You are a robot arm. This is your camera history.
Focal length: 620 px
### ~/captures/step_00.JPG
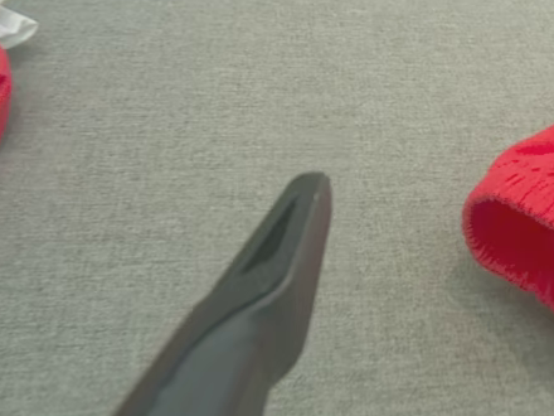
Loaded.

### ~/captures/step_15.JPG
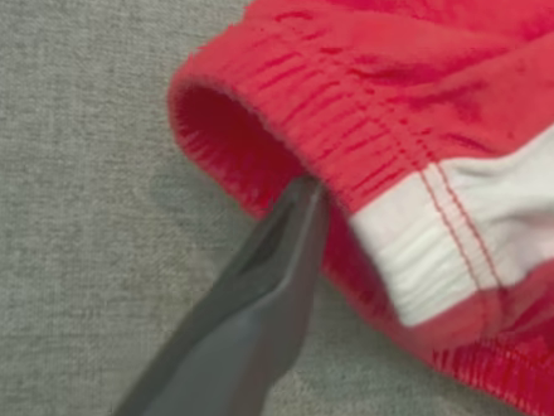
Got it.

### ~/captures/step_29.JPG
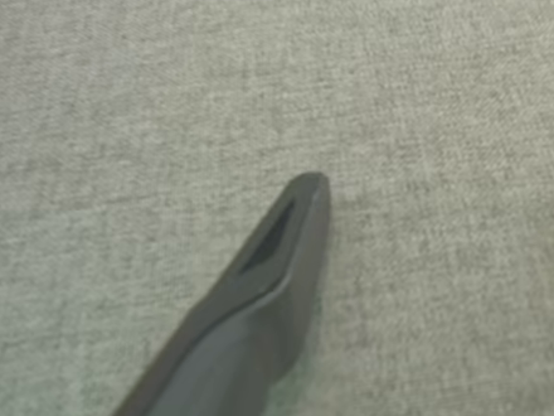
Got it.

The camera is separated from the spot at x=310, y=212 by 3.8 inches.
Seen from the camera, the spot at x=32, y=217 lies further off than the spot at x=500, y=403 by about 1.4 inches.
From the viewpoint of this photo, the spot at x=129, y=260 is 4.3 inches away.
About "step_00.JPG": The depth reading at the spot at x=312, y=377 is 7.4 inches.
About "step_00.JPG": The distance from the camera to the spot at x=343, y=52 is 11.6 inches.
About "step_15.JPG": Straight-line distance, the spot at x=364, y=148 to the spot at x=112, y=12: 3.1 inches.
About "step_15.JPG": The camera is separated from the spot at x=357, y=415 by 5.4 inches.
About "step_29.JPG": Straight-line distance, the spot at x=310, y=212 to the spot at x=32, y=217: 2.0 inches.
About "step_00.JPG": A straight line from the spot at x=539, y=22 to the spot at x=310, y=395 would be 9.6 inches long.
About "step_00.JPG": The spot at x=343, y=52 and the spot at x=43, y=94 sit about 5.1 inches from each other.
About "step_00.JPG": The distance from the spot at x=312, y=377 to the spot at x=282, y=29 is 7.3 inches.
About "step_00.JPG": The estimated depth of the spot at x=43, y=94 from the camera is 10.9 inches.
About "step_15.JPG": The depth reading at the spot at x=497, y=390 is 5.1 inches.
